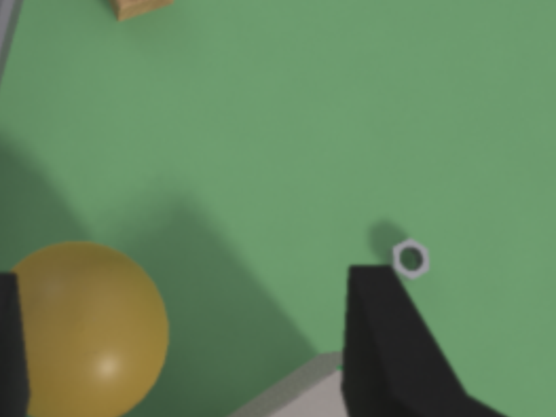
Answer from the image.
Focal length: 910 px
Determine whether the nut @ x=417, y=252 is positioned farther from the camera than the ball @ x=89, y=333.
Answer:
Yes
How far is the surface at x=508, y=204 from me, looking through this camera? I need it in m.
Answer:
0.358 metres
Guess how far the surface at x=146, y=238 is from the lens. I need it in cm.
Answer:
32.2 centimetres
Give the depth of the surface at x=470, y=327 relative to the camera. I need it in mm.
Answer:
345 millimetres
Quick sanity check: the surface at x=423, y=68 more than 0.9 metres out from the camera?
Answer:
No
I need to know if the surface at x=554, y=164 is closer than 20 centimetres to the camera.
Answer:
No
